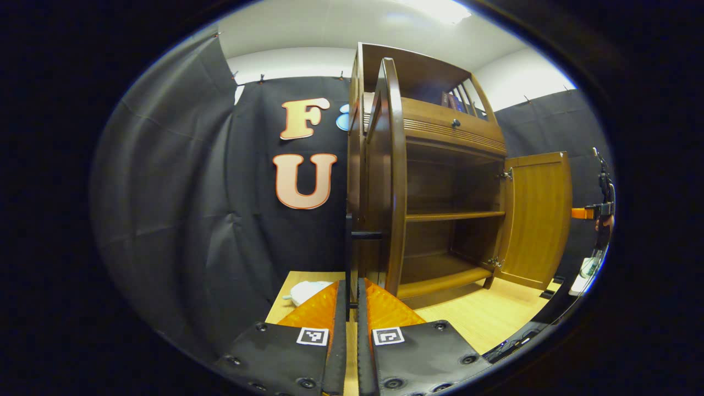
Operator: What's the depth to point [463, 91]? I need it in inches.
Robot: 23.7
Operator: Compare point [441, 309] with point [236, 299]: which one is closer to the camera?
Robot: point [441, 309]
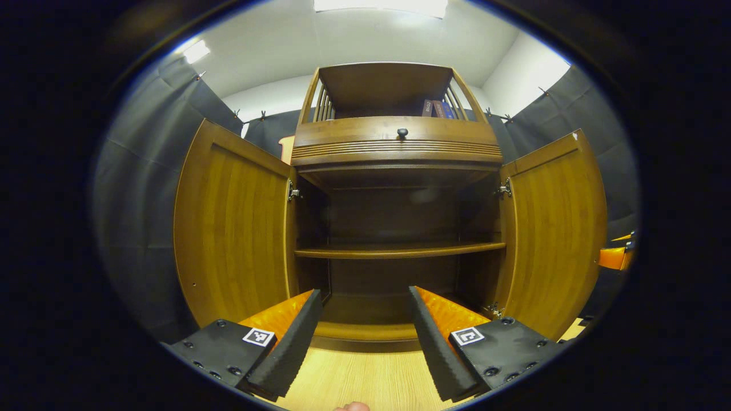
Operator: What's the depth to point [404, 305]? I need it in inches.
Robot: 25.4
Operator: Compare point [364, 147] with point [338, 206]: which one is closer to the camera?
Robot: point [364, 147]
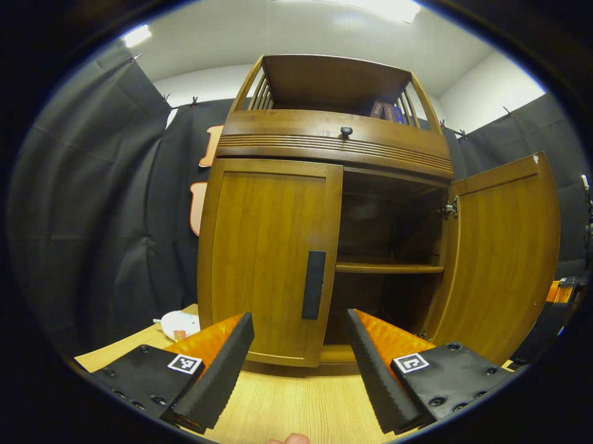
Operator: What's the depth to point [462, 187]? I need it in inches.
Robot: 12.3
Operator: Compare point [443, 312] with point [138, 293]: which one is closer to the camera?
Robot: point [443, 312]
